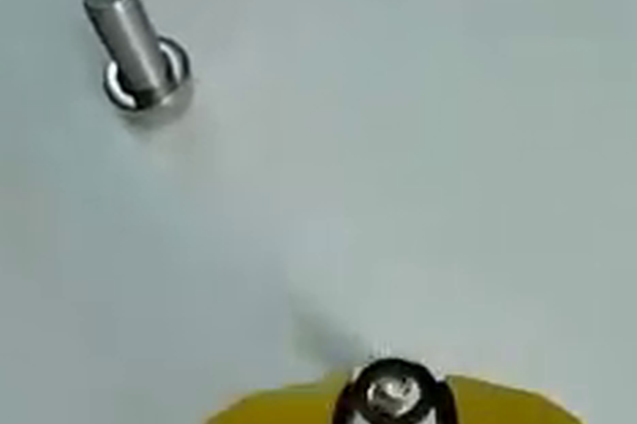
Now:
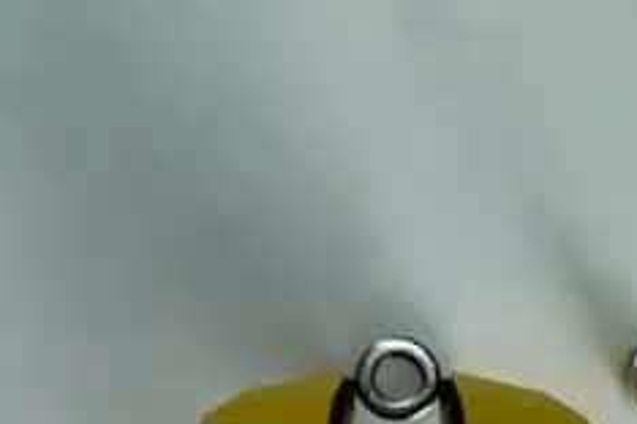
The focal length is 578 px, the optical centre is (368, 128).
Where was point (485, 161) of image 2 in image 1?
[255, 283]
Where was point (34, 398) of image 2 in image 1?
out of view
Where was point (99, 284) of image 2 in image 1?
[22, 404]
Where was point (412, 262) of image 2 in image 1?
[214, 362]
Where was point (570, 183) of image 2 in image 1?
[319, 288]
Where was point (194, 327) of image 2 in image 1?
out of view
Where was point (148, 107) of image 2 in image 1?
[28, 278]
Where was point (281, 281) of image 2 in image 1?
[133, 386]
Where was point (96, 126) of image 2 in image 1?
out of view
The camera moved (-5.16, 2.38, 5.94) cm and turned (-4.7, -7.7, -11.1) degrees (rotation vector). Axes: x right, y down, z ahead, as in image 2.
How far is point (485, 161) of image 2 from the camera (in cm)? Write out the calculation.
Same point in image 1: (255, 283)
Lens distortion: too large to triangulate
Depth ≈ 14.5 cm
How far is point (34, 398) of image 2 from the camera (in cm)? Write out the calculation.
Same point in image 1: out of view, so can't triangulate
Depth ≈ 11.9 cm
